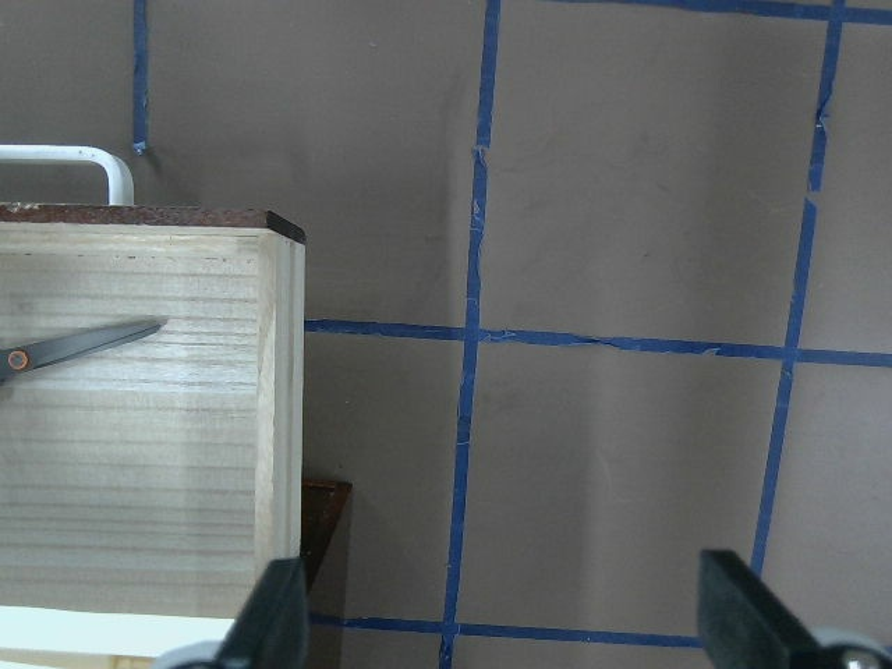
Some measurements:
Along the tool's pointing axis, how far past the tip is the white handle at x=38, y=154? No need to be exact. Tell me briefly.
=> The approach-axis offset between the TCP and the white handle at x=38, y=154 is 18 cm.
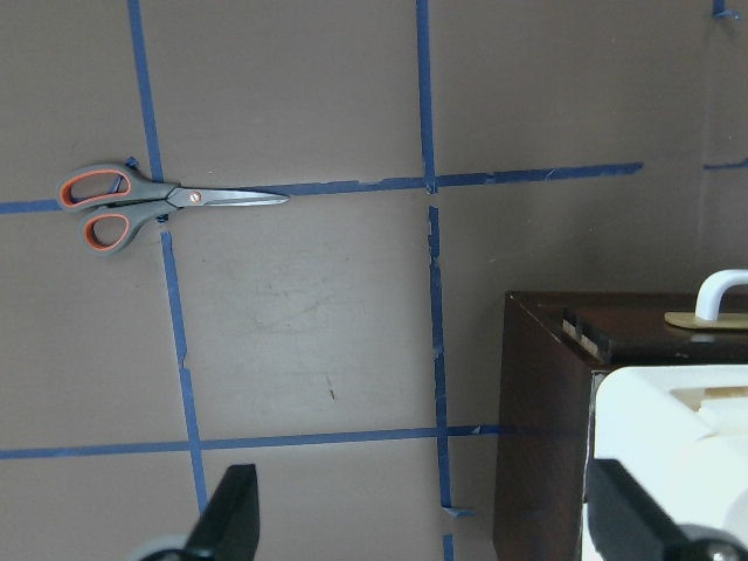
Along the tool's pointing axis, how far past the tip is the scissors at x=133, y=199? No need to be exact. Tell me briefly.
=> The approach-axis offset between the TCP and the scissors at x=133, y=199 is 32 cm.
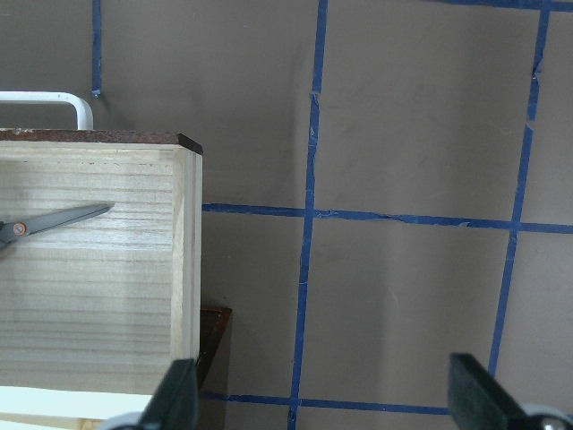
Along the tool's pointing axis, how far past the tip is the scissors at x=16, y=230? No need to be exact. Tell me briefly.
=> The approach-axis offset between the TCP and the scissors at x=16, y=230 is 22 cm.
